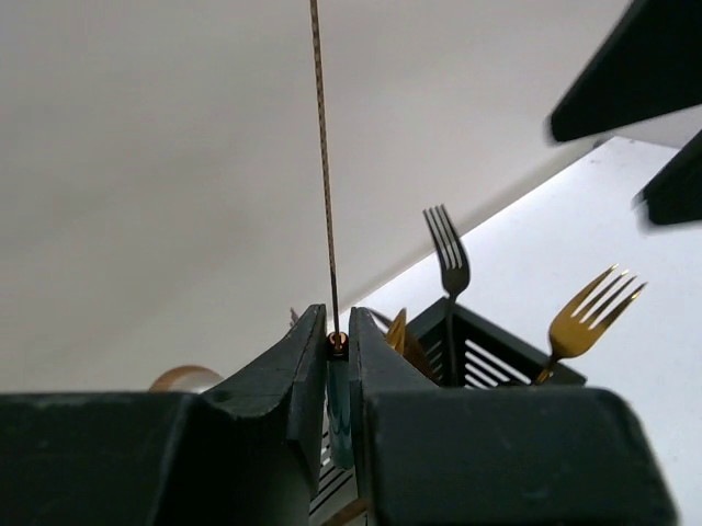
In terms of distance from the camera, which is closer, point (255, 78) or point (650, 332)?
point (255, 78)

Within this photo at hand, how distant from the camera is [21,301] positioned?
0.287 m

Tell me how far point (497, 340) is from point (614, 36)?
0.565 feet

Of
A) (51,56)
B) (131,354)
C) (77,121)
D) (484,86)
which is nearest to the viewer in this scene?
(51,56)

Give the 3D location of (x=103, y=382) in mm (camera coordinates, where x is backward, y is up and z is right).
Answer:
(-351, -94, -207)

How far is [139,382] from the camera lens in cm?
37.3

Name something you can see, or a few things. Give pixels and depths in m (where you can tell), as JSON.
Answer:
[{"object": "dark fork", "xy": [446, 254], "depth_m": 0.298}, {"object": "gold knife", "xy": [325, 166]}, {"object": "black container", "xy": [499, 356], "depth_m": 0.273}, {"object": "gold fork", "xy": [591, 311], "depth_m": 0.246}]

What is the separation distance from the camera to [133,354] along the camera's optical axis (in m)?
0.357

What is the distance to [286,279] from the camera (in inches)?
17.00

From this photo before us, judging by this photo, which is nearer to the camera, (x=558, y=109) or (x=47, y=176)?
(x=558, y=109)

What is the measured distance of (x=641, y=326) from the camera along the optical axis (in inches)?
16.56

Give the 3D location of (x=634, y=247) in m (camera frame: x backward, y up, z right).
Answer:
(-0.513, 0.027, 0.338)

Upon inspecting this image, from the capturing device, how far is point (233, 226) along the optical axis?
366mm

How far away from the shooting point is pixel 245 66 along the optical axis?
31.4cm

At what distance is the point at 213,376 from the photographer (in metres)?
0.224

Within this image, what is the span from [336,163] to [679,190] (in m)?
0.325

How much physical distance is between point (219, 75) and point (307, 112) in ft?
0.267

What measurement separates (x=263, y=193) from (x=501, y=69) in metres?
0.330
